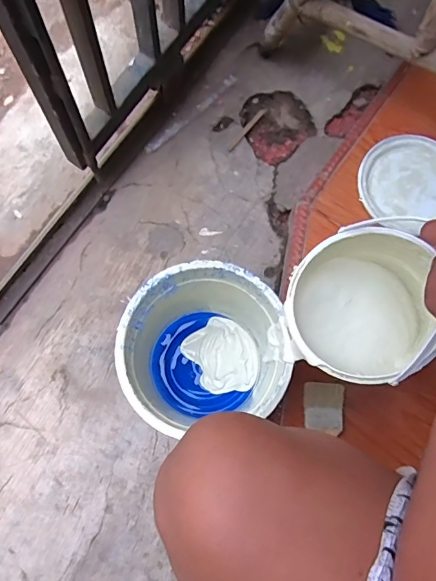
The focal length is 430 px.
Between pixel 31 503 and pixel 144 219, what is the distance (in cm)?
52.9

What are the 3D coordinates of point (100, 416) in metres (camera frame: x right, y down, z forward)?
(-0.200, 0.215, 0.699)

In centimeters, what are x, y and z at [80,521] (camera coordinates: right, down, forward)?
(-22.4, 37.8, 64.8)

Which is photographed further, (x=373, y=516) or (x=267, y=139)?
(x=267, y=139)

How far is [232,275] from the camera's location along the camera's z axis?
1.899ft

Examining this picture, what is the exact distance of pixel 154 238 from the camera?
2.633 feet

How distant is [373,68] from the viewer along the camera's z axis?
3.065ft

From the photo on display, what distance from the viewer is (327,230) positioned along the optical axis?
2.514 ft

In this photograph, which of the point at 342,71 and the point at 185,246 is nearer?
the point at 185,246

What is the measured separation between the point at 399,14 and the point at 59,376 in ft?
3.280

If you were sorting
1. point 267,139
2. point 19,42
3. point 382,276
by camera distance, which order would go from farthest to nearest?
point 267,139, point 382,276, point 19,42

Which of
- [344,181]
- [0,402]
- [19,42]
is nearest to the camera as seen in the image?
[19,42]

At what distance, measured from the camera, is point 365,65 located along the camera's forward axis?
0.938 meters

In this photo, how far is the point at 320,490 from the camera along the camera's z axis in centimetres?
26.2

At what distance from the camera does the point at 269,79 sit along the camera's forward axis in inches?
36.35

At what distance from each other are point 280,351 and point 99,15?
0.845 metres

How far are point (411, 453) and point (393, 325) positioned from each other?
8.71 inches

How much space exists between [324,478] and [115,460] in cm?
50.4

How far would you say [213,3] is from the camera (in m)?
0.834

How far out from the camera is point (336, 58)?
939mm

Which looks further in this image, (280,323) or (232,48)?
(232,48)

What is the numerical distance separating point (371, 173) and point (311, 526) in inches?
26.57

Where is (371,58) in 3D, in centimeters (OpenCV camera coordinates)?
(30.0, -44.7, 93.0)
